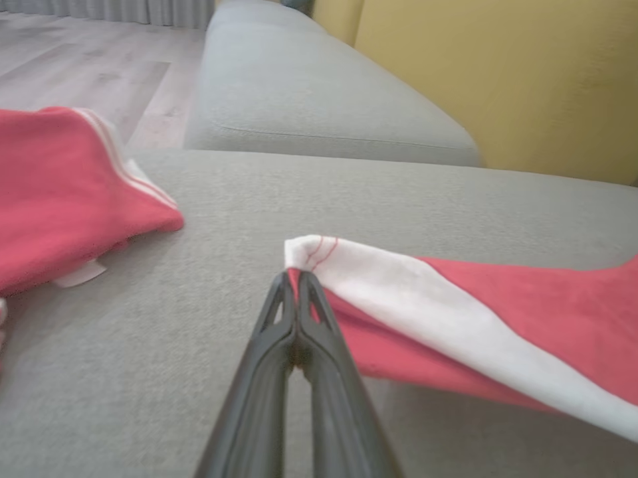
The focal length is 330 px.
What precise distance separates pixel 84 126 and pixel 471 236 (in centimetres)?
29.0

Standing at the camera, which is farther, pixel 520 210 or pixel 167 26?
pixel 167 26

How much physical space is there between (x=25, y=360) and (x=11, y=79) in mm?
1967

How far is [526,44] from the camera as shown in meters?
0.620

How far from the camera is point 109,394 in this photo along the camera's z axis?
0.137 meters

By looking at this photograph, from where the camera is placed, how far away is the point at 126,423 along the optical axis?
0.129 metres

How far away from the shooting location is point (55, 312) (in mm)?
161

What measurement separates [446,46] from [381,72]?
0.164 metres

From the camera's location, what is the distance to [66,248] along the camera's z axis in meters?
0.157

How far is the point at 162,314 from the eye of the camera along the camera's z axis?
0.172 m

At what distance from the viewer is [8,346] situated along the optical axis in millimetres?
142

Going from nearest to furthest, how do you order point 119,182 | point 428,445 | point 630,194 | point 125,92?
point 428,445 → point 119,182 → point 630,194 → point 125,92

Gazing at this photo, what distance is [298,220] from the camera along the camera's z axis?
0.259 meters

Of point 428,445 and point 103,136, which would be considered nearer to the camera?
point 428,445

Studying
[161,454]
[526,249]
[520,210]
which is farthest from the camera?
[520,210]

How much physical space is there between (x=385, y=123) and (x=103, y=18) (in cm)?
355.1

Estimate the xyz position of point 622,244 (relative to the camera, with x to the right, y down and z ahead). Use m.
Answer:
(0.293, 0.006, 0.323)

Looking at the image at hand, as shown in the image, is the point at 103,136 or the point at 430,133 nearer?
the point at 103,136

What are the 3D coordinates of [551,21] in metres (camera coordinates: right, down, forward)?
(0.395, -0.370, 0.573)

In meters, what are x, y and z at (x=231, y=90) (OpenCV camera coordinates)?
(-0.160, -0.272, 0.593)

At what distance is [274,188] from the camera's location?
0.297 meters

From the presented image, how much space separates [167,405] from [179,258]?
0.313ft

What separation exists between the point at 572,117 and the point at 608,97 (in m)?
0.054
